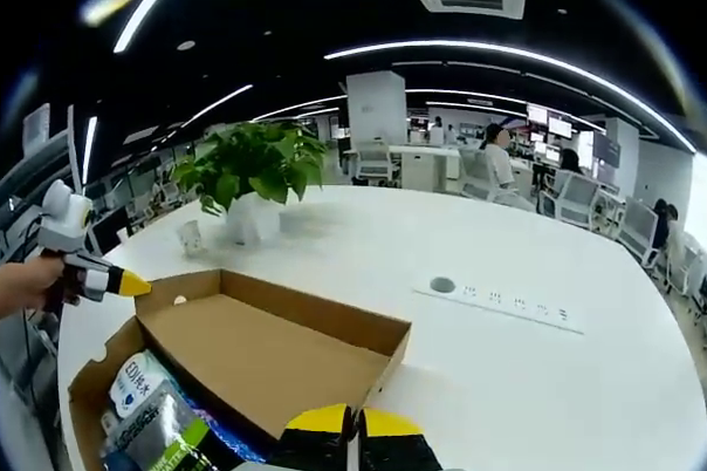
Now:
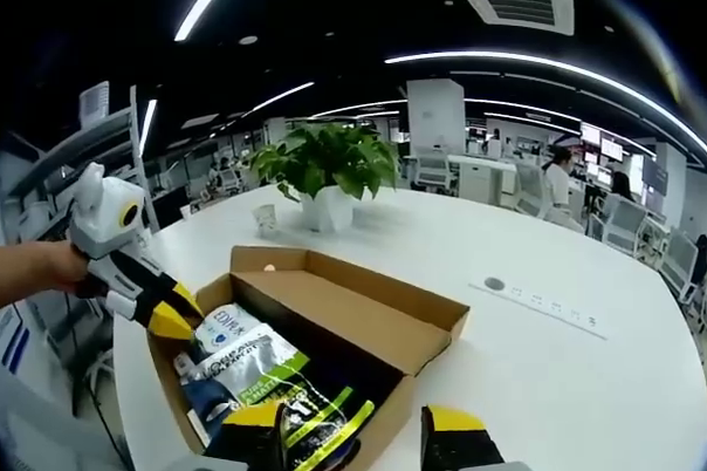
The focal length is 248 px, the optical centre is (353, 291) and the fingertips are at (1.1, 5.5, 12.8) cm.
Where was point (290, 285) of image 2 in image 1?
[202, 319]
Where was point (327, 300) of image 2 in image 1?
[244, 332]
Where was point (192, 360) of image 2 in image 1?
[116, 419]
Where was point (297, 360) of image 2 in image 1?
[197, 429]
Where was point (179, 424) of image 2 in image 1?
out of view
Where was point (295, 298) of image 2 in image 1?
[205, 337]
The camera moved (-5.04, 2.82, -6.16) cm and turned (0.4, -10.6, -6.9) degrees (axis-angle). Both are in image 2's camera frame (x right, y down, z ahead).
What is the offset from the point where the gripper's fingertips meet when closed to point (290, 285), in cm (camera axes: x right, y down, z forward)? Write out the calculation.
Match in image 1: (202, 319)
Lens distortion: too large to triangulate
Depth ≈ 33.7 cm
Right of the camera = (x - centre x) × depth / focal length = (290 - 353) × 33.7 / 248 = -8.6 cm
Down from the camera = (y - centre y) × depth / focal length = (285 - 291) × 33.7 / 248 = -0.8 cm
Offset = (right, down, depth) - fingertips = (-8.6, -0.8, 33.7) - (1.1, 5.5, 12.8) = (-9.7, -6.3, 20.9) cm
Would the fingertips close on that exact spot? no
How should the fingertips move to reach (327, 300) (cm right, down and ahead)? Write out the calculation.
Match in image 1: (244, 332)
Lens distortion: too large to triangulate
Depth ≈ 31.6 cm
Right of the camera = (x - centre x) × depth / focal length = (327 - 353) × 31.6 / 248 = -3.3 cm
Down from the camera = (y - centre y) × depth / focal length = (300 - 291) × 31.6 / 248 = 1.1 cm
Offset = (right, down, depth) - fingertips = (-3.3, 1.1, 31.6) - (1.1, 5.5, 12.8) = (-4.4, -4.4, 18.8) cm
Would the fingertips close on that exact spot? no
